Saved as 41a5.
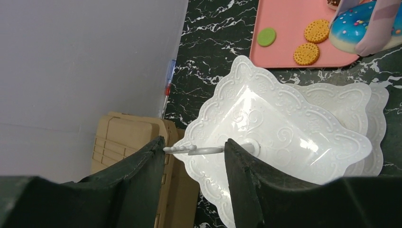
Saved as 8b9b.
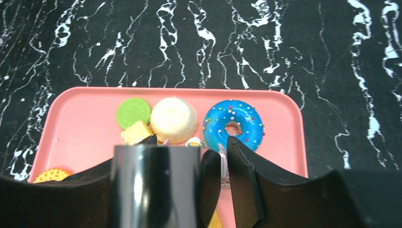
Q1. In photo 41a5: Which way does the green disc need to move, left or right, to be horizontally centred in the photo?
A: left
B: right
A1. A

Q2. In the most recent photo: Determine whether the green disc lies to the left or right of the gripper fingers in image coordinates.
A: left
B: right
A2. A

